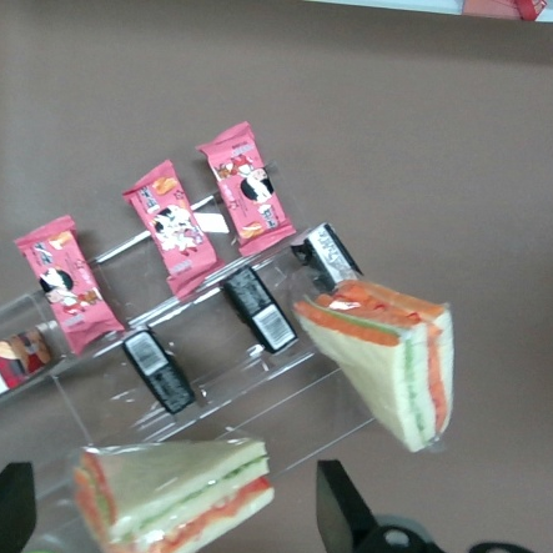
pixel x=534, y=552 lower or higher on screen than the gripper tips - lower
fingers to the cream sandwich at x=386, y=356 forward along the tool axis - 13.3 cm
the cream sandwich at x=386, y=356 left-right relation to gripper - right
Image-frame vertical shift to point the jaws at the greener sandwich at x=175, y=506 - down
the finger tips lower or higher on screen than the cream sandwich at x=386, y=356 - lower
